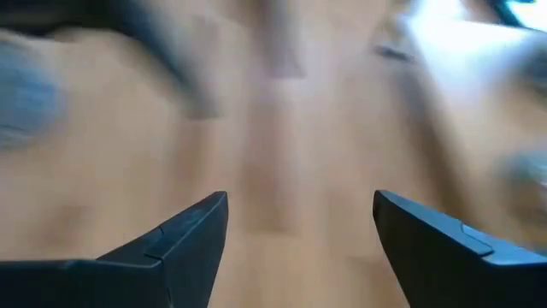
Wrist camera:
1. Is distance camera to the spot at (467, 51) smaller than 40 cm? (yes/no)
yes
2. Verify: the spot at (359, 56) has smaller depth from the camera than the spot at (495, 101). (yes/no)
no
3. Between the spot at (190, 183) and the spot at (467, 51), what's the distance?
28.4 cm
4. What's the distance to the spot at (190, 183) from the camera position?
20.6 cm
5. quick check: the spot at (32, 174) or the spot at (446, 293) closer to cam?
the spot at (446, 293)
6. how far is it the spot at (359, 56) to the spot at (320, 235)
20.7 cm
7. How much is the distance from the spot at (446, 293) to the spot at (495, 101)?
23.8 cm
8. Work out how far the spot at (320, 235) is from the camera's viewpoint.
20.2 cm
